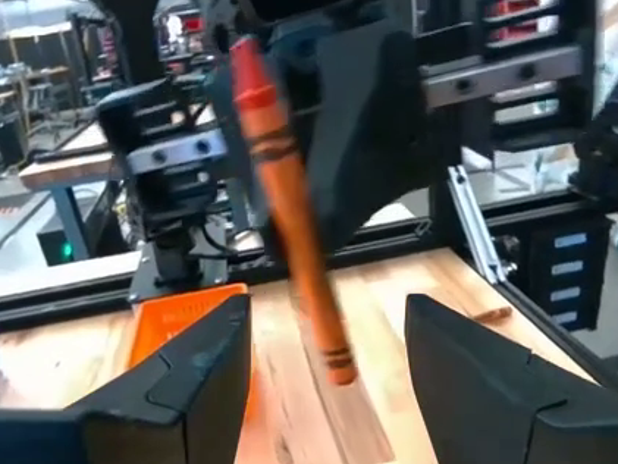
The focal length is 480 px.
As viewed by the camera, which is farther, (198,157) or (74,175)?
(74,175)

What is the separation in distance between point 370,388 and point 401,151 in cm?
31.2

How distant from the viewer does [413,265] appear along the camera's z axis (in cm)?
61.9

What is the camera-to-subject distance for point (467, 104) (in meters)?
0.182

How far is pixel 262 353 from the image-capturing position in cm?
48.9

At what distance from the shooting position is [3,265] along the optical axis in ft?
9.392

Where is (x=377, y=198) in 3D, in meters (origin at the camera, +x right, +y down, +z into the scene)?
(0.021, -0.010, 0.149)

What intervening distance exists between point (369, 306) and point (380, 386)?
0.131 meters

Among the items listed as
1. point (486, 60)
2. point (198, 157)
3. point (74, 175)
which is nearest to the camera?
point (486, 60)

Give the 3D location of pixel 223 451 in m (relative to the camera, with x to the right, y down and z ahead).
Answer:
(-0.014, 0.036, 0.076)

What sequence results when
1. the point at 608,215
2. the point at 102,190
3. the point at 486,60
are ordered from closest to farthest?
the point at 486,60
the point at 608,215
the point at 102,190

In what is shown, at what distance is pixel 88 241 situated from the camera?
168.9 centimetres

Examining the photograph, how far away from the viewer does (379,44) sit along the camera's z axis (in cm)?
14.7

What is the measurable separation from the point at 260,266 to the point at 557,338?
344 mm

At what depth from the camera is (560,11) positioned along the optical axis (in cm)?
15.6

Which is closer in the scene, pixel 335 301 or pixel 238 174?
pixel 335 301

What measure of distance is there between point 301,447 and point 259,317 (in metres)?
0.199

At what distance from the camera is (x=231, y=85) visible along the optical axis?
163 millimetres

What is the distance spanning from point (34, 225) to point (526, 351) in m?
4.006

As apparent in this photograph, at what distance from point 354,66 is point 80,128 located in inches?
85.97

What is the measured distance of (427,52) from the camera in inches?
6.67

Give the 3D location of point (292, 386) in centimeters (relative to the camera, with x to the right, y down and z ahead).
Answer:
(-1.5, 14.3, 43.7)

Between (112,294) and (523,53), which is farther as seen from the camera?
(112,294)
